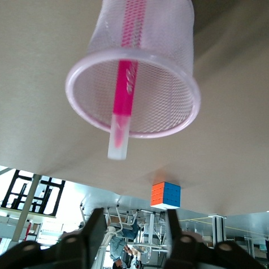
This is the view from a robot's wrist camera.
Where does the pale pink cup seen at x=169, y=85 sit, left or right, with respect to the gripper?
right
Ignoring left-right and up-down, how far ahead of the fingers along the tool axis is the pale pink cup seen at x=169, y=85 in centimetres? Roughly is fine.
3
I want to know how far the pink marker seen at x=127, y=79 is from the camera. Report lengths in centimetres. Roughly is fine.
14
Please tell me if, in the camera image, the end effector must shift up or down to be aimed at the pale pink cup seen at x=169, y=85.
up
